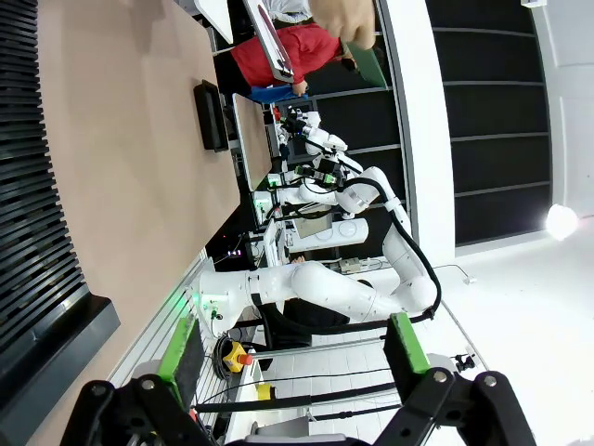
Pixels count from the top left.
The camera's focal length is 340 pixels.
What depth does the camera see pixel (572,222) at? No need to be exact.
=> 227 centimetres
Which lies at the greater depth: pixel (119,334) or pixel (506,432)?
=> pixel (119,334)
Guess how far pixel (163,62) is from the lens. No need to be exact.
=> 58 centimetres
Can you tell if pixel (574,109) is more than 900 centimetres away from the camera? Write 1 for yes and 0 for no.
=> 0
How much distance separates the camera from pixel (257,277)? No need to be exact.
=> 100 centimetres
Pixel (517,286) — depth? No need to be exact.
=> 404 centimetres
Distance between pixel (517,286) and pixel (163,62) please
No need to be exact.
=> 500 centimetres
